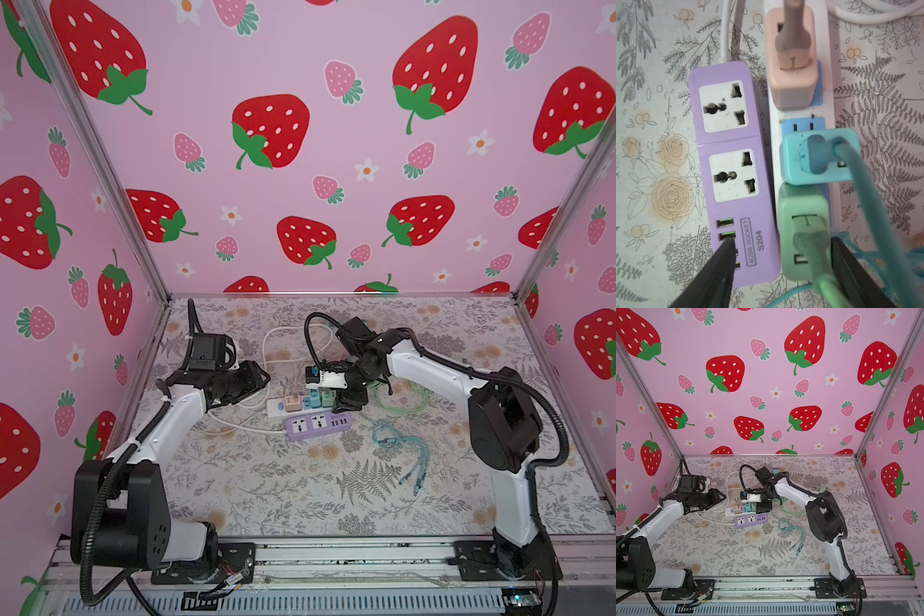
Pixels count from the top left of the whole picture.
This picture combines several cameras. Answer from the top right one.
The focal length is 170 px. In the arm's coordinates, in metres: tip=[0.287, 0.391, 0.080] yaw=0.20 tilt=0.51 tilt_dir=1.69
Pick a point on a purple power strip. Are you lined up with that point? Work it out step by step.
Purple power strip: pixel (730, 170)
Where the gripper would land: (779, 248)
Offset right in the image ≈ -0.036 m
Offset up in the image ≈ 0.037 m
Image right, in the arm's axes = (cos(yaw), sin(yaw)) = (cos(0.20), sin(0.20)) = (0.980, 0.199)
Image up, in the arm's axes = (-sin(yaw), cos(yaw)) = (-0.199, 0.980)
Move = offset right · image right + offset up · image up = -0.036 · (0.980, 0.199) + 0.037 · (-0.199, 0.980) = (-0.043, 0.029) m
Goal = tip + move = (0.287, 0.391) + (-0.043, 0.029) = (0.244, 0.420) m
Distance to move = √((-0.043)² + 0.029²) = 0.052 m
Lined up (within 0.02 m)? 0.052 ≥ 0.02, so no
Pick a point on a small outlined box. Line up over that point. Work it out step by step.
Small outlined box: pixel (752, 241)
Where the gripper would land: (779, 248)
Offset right in the image ≈ -0.020 m
Offset up in the image ≈ -0.012 m (measured in the arm's xy plane; from this camera angle, the point appears above the landing spot)
Image right, in the arm's axes = (cos(yaw), sin(yaw)) = (cos(0.20), sin(0.20)) = (0.980, 0.199)
Image up, in the arm's axes = (-sin(yaw), cos(yaw)) = (-0.199, 0.980)
Move = offset right · image right + offset up · image up = -0.020 · (0.980, 0.199) + (-0.012) · (-0.199, 0.980) = (-0.017, -0.016) m
Goal = tip + move = (0.287, 0.391) + (-0.017, -0.016) = (0.270, 0.375) m
Distance to move = √((-0.017)² + (-0.016)²) = 0.023 m
Lined up before the move (within 0.02 m)? 0.023 ≥ 0.02, so no
